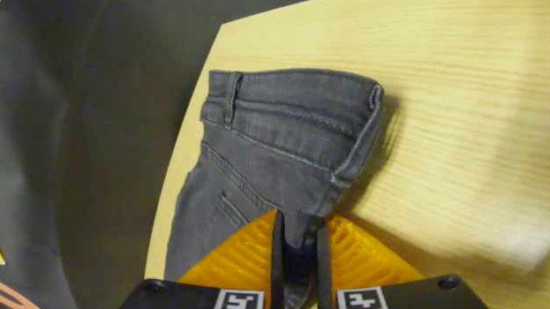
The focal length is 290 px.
The distance between the lens and the spot at pixel column 356, row 33 is 157 millimetres.
Seen from the camera, of the spot at pixel column 57, row 149 and the spot at pixel column 535, row 124 the further one is the spot at pixel column 57, row 149.
Seen from the camera, the spot at pixel column 187, row 119 lies at a depth of 465 millimetres.
The spot at pixel column 535, row 124 and the spot at pixel column 57, row 149 sit about 524 millimetres from each other.
